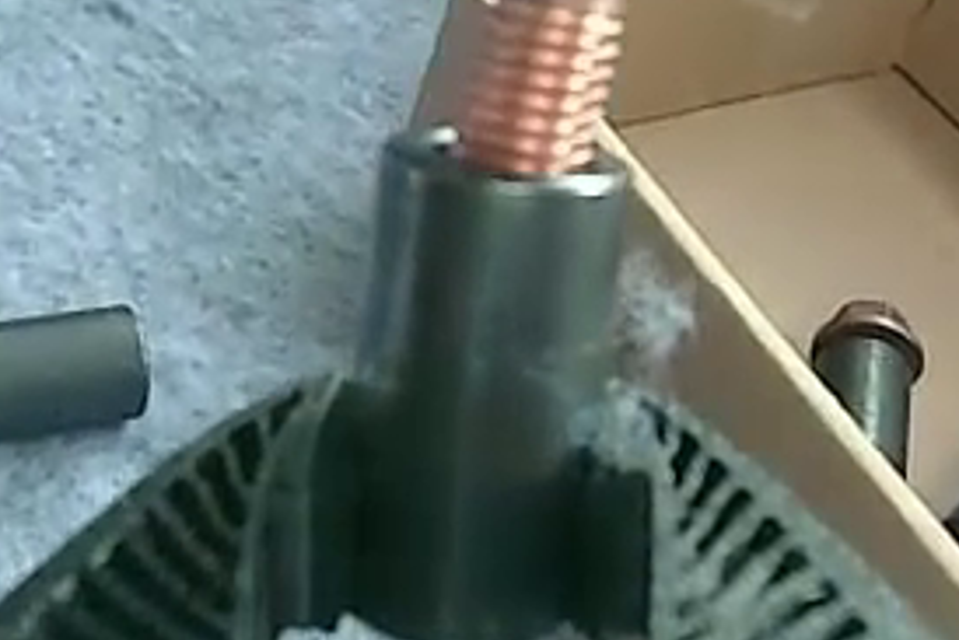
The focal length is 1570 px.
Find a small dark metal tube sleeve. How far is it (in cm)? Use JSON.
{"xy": [50, 375], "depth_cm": 23.2}
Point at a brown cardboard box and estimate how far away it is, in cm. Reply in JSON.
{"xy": [901, 106], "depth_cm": 37.8}
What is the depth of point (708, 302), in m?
0.237
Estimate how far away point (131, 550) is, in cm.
9.8
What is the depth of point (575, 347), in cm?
10.9
